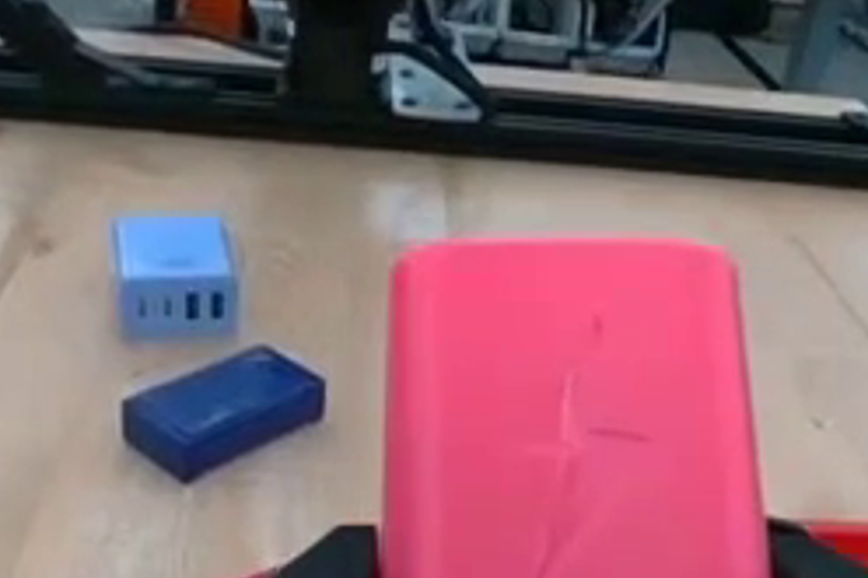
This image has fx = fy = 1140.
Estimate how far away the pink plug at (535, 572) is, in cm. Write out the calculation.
Real size ≈ 3.0 cm
Edge pixels: (383, 572), (768, 572)
Apparent size = 768 - 383 = 385 px
Depth = focal length · real size / apparent size = 1140 · 3.0 / 385 = 8.9 cm
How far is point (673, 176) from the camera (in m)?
0.656
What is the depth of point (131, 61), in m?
0.653
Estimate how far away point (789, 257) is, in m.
0.572
